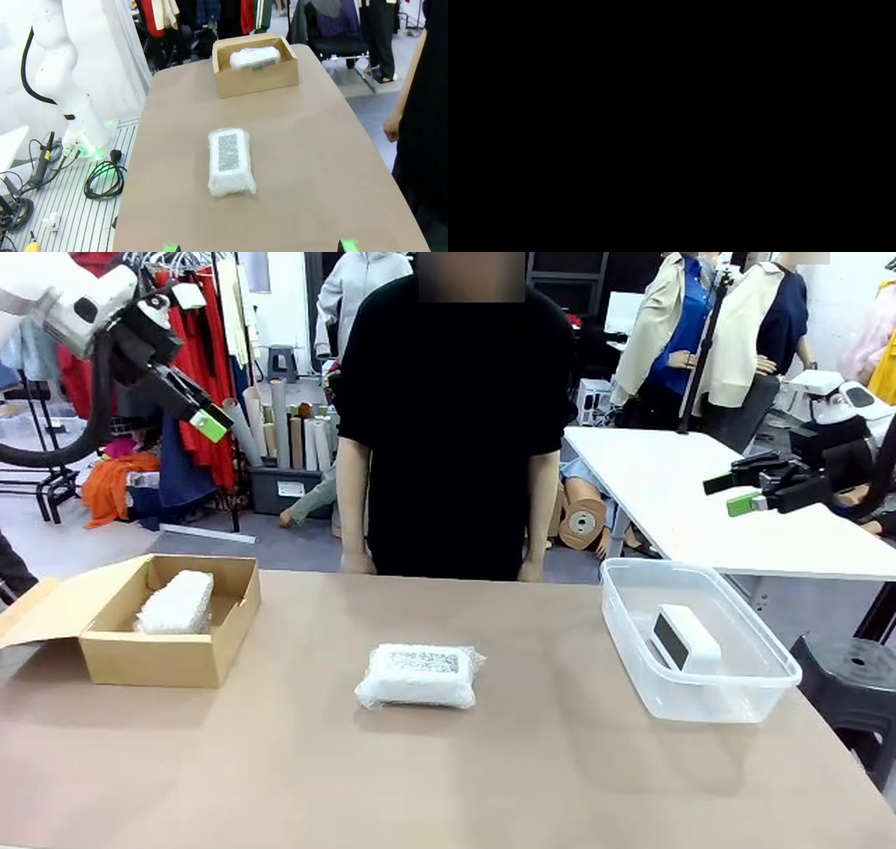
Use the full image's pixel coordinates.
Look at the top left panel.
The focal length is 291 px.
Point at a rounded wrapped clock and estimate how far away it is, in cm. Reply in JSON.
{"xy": [255, 57], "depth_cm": 83.7}
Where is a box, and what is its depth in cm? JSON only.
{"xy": [255, 80], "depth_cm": 81.5}
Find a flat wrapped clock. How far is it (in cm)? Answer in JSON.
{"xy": [231, 161], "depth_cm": 57.6}
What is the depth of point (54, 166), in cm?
93.9
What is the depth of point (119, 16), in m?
1.71
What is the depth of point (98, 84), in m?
1.80
